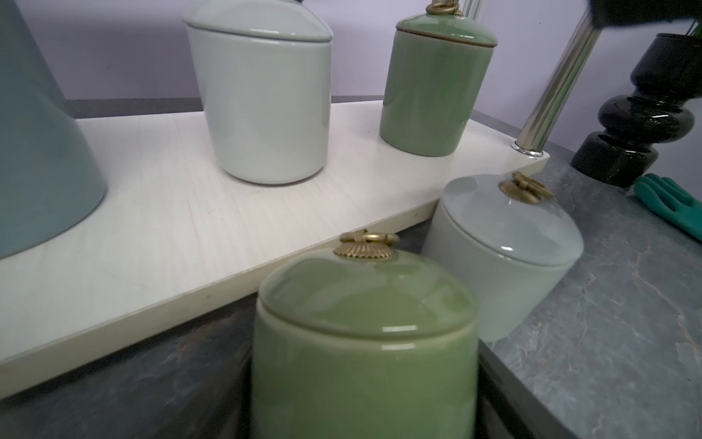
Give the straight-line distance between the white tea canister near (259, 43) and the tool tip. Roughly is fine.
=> The gap is 13 cm.
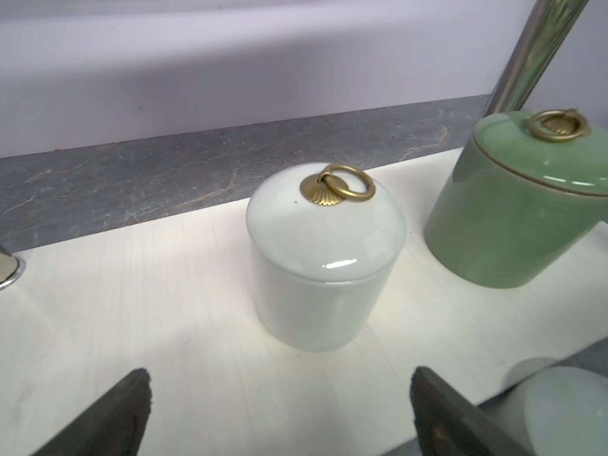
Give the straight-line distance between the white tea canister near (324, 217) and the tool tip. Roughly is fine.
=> The gap is 6 cm.
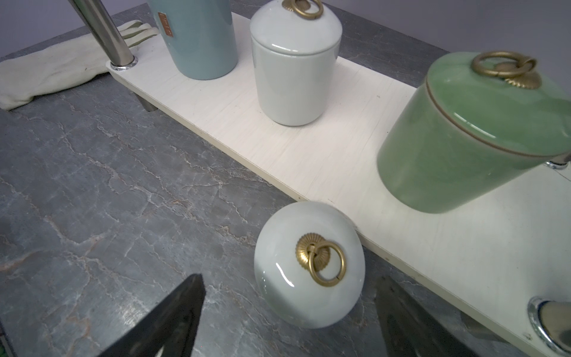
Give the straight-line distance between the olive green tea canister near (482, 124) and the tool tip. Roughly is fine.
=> The gap is 13 cm.
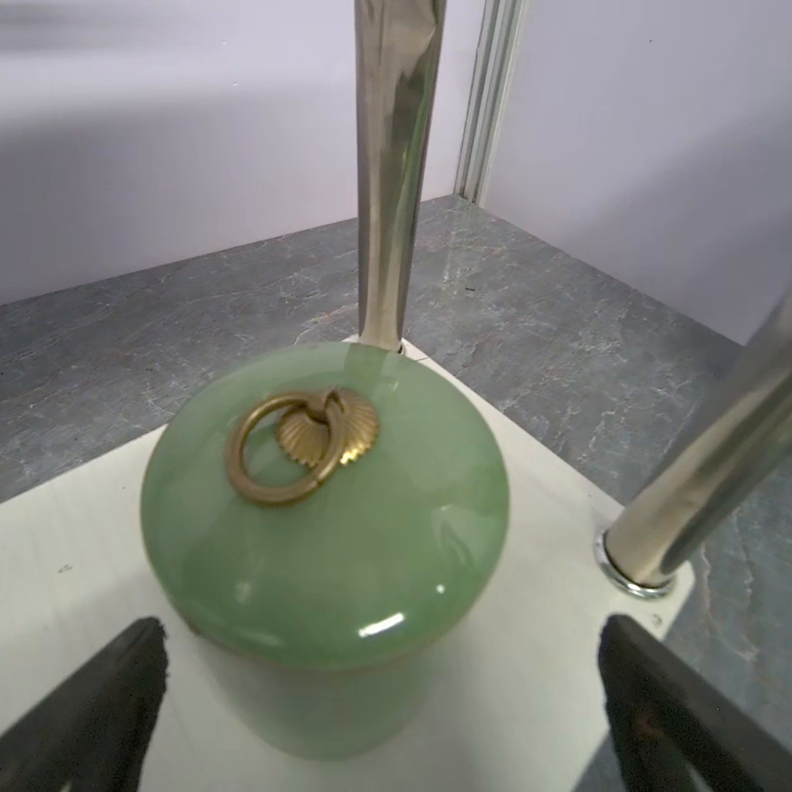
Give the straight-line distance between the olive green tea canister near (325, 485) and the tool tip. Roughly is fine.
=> The gap is 4 cm.
